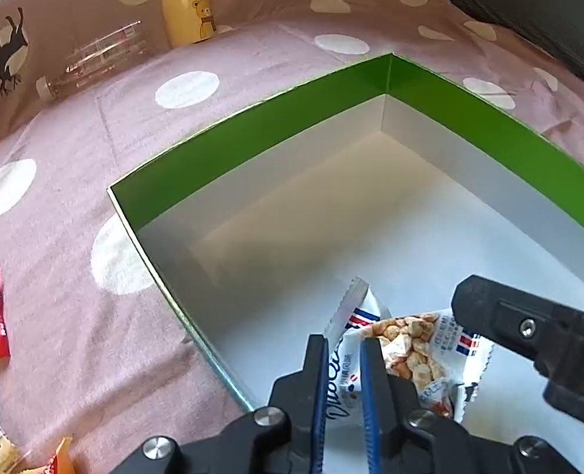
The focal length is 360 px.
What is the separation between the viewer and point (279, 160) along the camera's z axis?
223 millimetres

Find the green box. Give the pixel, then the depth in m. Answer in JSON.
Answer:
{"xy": [562, 161], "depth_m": 0.161}

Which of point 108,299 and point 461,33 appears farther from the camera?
point 461,33

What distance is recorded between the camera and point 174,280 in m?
0.202

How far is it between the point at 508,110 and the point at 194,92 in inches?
13.28

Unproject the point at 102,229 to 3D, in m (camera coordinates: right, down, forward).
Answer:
(-0.134, -0.007, 0.230)

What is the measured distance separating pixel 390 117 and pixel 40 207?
294 millimetres

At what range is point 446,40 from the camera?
0.457 metres

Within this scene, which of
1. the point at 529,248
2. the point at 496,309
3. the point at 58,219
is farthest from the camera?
the point at 58,219

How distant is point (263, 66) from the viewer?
0.358 m

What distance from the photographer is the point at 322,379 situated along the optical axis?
0.093 m

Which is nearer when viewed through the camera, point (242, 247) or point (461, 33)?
point (242, 247)

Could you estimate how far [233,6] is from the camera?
453 millimetres

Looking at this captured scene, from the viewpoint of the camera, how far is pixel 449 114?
0.214 m

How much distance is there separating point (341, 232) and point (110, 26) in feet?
1.440

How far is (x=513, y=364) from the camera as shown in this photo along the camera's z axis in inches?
6.28

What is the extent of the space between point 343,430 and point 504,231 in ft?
0.549

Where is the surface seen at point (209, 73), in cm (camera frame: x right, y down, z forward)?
(-9.4, -17.6, 35.5)
